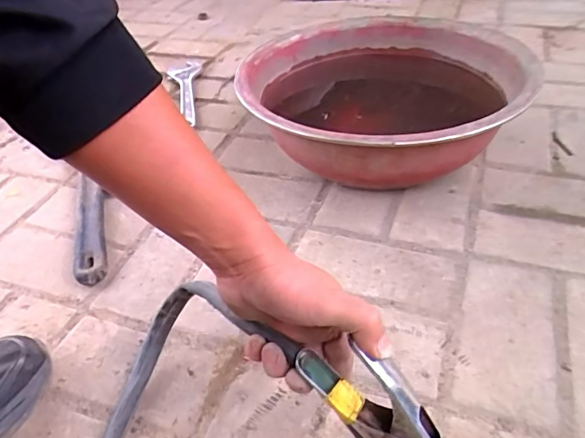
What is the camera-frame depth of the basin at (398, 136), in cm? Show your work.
Opposite edges: (234, 86), (541, 86)
True size across the view ≈ 45.8 cm
Size in the image = 541 - 234 = 307 px
Focal length ≈ 480 px
Distance = focal length · true size / size in the image = 480 · 45.8 / 307 = 71.6 cm
